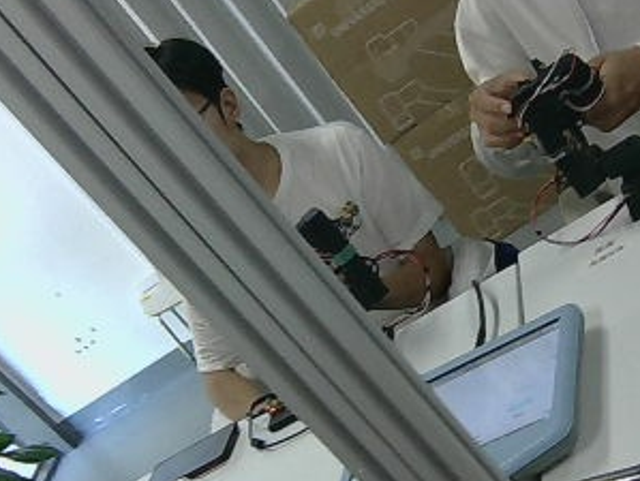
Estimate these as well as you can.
How far is the surface at x=322, y=18 from where the picture was taken?
A: 2.94 meters
B: 4.78 meters
Answer:
A
How far away does the surface at x=315, y=259 sit from the point where this was shot?
A: 0.52 meters
B: 0.85 meters
Answer:
A
Tell me the distance from the viewpoint to the surface at x=578, y=460.
A: 0.49 meters
B: 0.88 meters
Answer:
B
Looking at this photo, what's the depth of the surface at x=215, y=464?
A: 1.38 meters
B: 0.94 meters
C: 0.64 meters
D: 2.01 meters
Answer:
A
I'd like the distance from the camera to the surface at x=471, y=37.
A: 0.92 meters
B: 1.60 meters
Answer:
B
How far away does the surface at x=546, y=58 sit from the point where this was shot?
A: 0.55 meters
B: 0.92 meters
C: 0.33 meters
D: 1.54 meters
Answer:
D
